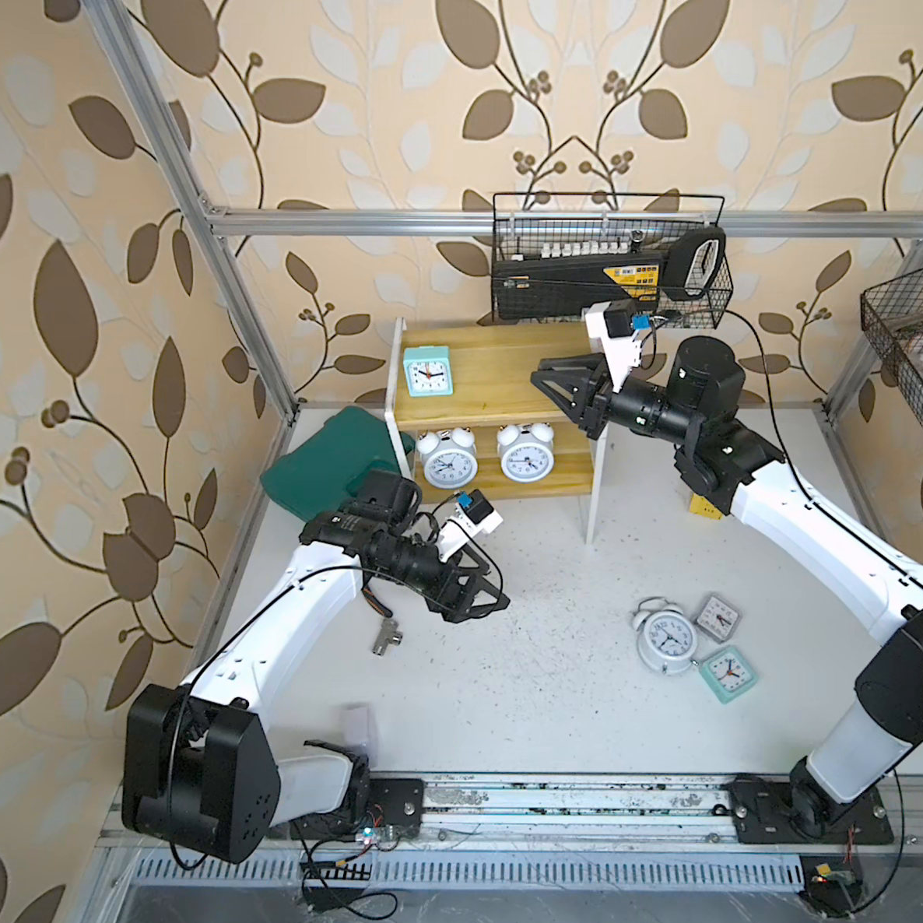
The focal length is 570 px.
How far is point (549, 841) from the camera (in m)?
0.738
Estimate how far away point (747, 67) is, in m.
0.778
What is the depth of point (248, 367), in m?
1.135
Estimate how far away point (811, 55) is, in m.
0.766
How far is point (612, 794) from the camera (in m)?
0.769
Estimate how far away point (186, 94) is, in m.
0.808
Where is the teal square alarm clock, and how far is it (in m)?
(429, 369), 0.758 m
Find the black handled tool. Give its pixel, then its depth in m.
(683, 252), 0.856 m
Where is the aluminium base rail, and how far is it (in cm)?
(465, 814), 76.2 cm
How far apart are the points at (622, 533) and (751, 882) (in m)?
0.517
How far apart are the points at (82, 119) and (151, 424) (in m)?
0.390
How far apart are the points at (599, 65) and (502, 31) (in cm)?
13.7
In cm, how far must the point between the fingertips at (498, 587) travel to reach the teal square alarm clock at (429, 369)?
30.5
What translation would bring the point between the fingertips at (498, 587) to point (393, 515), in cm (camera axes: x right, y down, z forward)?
-11.5, -10.7, -11.6
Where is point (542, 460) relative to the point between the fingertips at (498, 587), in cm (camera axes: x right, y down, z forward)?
6.3, -17.1, 10.2
